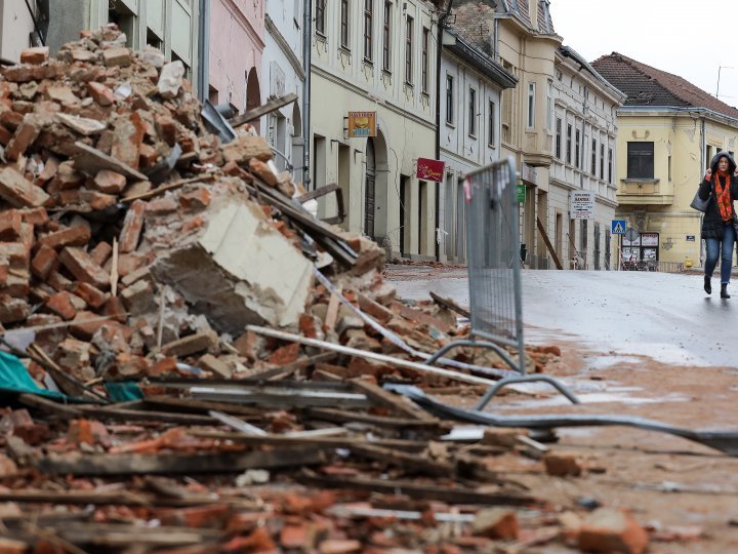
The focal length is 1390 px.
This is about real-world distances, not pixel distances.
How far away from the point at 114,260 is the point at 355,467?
412cm

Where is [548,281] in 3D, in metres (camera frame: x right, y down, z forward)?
(3.11, 0.08, 23.98)

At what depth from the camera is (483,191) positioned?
8558mm

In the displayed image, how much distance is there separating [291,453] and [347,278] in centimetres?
536

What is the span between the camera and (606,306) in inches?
651

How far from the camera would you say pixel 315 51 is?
33289mm

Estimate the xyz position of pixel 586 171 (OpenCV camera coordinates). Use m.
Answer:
(10.71, -5.17, 68.25)

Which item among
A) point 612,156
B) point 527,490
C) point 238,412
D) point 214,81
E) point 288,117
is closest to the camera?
point 527,490

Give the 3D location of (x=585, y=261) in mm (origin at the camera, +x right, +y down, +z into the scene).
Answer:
(10536, -772, 67439)

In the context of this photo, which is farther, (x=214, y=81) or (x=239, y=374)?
(x=214, y=81)

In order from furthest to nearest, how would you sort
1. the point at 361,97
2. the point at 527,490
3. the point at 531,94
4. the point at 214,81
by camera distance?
the point at 531,94 > the point at 361,97 > the point at 214,81 > the point at 527,490

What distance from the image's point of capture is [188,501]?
169 inches

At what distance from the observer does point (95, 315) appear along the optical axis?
8471 millimetres

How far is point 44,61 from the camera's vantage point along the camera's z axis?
1072 centimetres

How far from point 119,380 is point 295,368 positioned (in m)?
0.99

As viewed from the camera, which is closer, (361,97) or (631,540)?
(631,540)

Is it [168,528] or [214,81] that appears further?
[214,81]

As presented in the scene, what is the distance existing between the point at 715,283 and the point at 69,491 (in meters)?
20.7

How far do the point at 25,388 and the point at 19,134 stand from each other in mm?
2612

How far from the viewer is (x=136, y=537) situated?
3.68 metres

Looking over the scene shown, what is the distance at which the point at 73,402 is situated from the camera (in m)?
7.29

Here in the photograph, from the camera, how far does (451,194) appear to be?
46734 millimetres

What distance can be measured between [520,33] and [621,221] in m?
12.0
